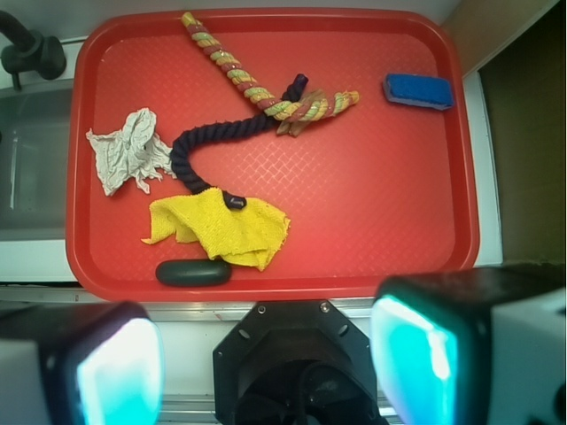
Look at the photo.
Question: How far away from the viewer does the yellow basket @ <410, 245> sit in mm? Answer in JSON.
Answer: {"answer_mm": null}

